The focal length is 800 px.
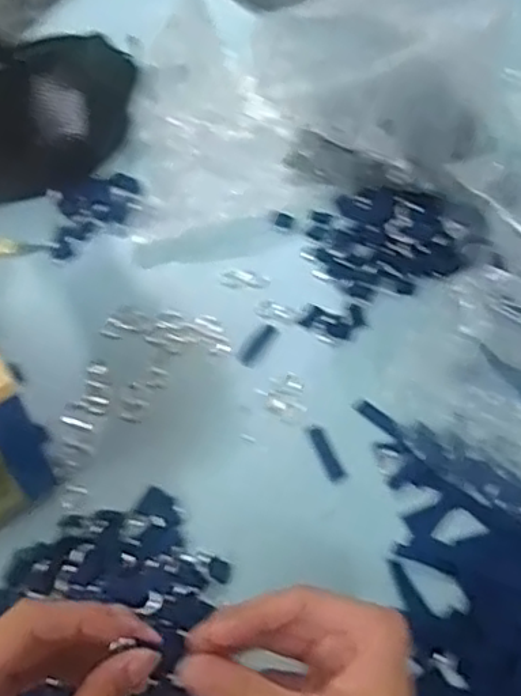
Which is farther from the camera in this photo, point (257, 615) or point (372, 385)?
point (372, 385)

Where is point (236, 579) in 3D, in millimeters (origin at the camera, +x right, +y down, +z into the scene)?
(-15, 148, 522)

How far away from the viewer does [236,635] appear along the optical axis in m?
0.389

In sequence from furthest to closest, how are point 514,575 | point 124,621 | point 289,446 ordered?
1. point 289,446
2. point 514,575
3. point 124,621

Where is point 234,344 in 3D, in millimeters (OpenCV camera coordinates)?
(-20, -3, 636)

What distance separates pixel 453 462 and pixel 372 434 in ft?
0.216

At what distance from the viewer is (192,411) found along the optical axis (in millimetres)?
598

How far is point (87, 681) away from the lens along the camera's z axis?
368mm

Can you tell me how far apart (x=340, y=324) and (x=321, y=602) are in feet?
0.944

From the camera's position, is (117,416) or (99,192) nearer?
(117,416)

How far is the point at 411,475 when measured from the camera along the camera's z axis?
21.61 inches

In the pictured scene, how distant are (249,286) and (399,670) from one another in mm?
364

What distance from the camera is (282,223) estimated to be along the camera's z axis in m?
0.717

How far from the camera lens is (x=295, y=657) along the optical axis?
42.4 cm

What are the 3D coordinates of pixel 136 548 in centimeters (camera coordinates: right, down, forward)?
(-7.9, 12.8, 52.4)

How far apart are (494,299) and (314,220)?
236 mm

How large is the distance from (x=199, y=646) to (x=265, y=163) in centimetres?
47.8

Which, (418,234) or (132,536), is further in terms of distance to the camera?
(418,234)

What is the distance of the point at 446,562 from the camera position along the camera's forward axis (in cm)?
51.2

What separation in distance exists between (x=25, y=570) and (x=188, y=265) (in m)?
0.287

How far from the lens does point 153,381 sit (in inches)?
24.14

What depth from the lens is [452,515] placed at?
0.532 meters

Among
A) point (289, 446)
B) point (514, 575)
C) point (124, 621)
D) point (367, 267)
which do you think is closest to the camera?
point (124, 621)
